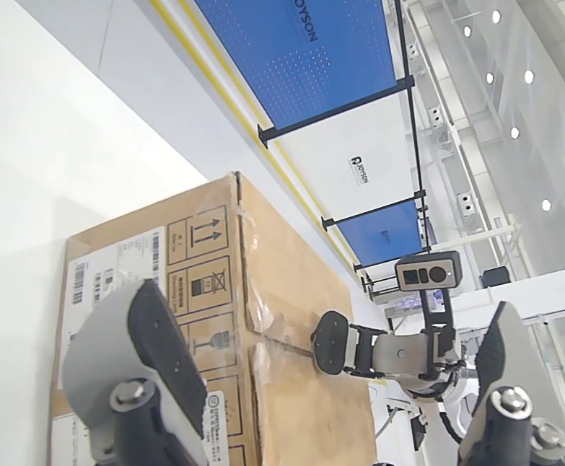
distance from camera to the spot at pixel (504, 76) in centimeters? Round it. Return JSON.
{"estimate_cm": 699}
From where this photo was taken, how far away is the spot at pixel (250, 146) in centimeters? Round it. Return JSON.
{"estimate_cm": 254}
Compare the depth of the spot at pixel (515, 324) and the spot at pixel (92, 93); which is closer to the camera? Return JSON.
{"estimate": "spot at pixel (515, 324)"}
